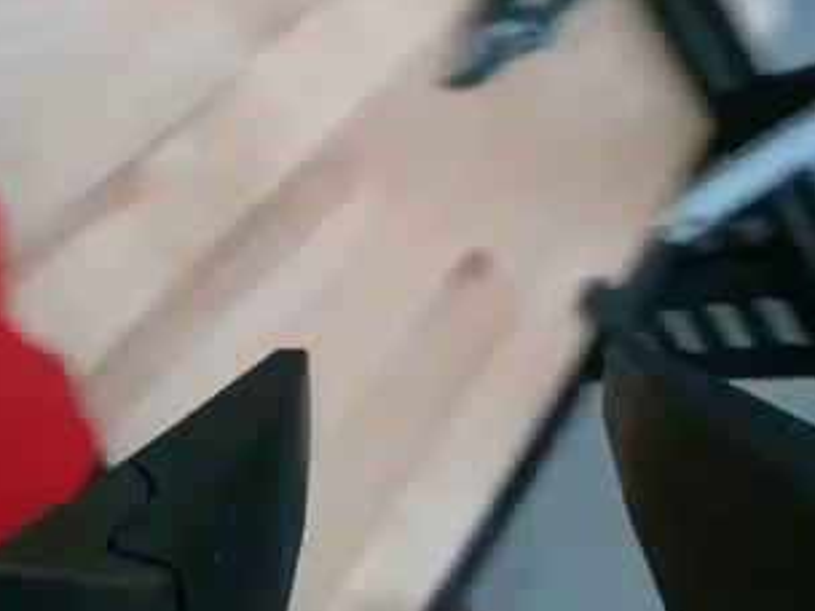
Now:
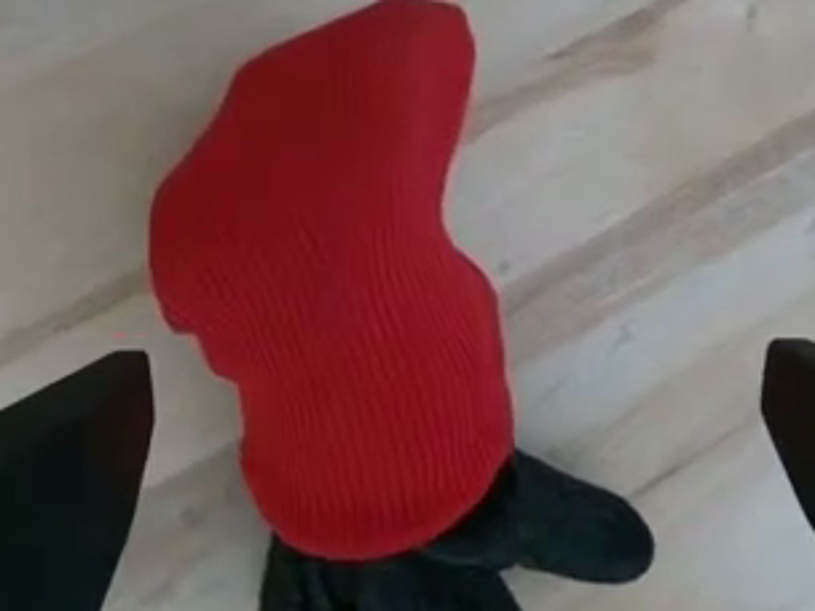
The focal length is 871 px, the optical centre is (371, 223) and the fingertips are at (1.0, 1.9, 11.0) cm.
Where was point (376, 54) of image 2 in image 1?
out of view
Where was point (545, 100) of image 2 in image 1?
[78, 234]
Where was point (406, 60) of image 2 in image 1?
out of view
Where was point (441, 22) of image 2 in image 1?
out of view
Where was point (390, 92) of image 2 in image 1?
out of view
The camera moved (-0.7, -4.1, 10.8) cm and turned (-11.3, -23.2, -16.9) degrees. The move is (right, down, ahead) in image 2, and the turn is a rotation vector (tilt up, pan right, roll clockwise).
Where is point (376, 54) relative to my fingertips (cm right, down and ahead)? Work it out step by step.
In image 1: out of view, so can't triangulate
Depth by eye ≈ 14.4 cm
Right of the camera = (x - centre x) * depth / focal length = (376 - 371) * 14.4 / 871 = 0.1 cm
Down from the camera = (y - centre y) * depth / focal length = (54 - 223) * 14.4 / 871 = -2.8 cm
From the fingertips = (right, down, depth) - fingertips = (0.1, -2.8, 14.4) - (1.0, 1.9, 11.0) = (-0.9, -4.7, 3.4) cm
Between the fingers? no
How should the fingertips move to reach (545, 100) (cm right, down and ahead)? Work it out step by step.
In image 1: (78, 234)
Lens distortion: small
Without the rotation = (78, 234) rotated by (11.3, 23.2, 16.9) degrees = (469, 31)
Disparity in x = 469 - 545 = -76 px
Pixels from centre = 469 - 371 = 98 px
Depth = (focal length * move right - pixels from centre * move ahead) / disparity = (871 * (-0.7) - 98 * 10.8) / (-76) = (-609.7 - 1058.4) / (-76) = -1668.1 / (-76) = 21.9 cm
Right of the camera = (x - centre x) * depth / focal length = (545 - 371) * 21.9 / 871 = 4.4 cm
Down from the camera = (y - centre y) * depth / focal length = (100 - 223) * 21.9 / 871 = -3.1 cm
From the fingertips = (right, down, depth) - fingertips = (4.4, -3.1, 21.9) - (1.0, 1.9, 11.0) = (3.4, -5.0, 10.9) cm
Between the fingers? no
